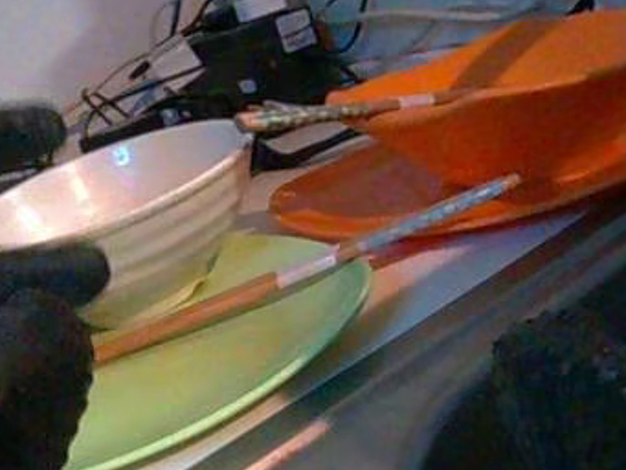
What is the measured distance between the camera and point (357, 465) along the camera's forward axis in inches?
8.34

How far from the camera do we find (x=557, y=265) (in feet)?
0.981

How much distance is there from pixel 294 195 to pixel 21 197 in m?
0.158

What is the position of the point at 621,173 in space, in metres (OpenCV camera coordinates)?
(0.136, -0.026, 0.338)

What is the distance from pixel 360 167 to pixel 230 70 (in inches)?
11.08

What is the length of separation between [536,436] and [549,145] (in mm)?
282

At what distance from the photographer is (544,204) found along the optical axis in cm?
34.3

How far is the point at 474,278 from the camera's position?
1.000 feet

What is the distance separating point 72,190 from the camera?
0.415m

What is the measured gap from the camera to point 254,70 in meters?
0.696

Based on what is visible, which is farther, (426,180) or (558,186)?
(426,180)

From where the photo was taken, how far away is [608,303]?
0.292 meters

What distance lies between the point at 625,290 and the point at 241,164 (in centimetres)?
16.6

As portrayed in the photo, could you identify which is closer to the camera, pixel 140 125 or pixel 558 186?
pixel 558 186

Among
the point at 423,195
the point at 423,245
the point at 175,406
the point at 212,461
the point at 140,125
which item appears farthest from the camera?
the point at 140,125

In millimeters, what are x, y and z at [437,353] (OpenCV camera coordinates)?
(43, 42, 258)

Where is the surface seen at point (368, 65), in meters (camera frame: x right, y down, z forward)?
(0.052, -0.161, 0.723)

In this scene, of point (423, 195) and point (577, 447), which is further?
point (423, 195)

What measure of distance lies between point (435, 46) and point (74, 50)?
39.0cm

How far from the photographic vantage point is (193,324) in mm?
308

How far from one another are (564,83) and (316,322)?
0.142m

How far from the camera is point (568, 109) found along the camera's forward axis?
32.9 cm

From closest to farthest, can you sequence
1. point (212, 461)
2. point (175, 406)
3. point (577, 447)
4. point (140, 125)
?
point (577, 447)
point (212, 461)
point (175, 406)
point (140, 125)
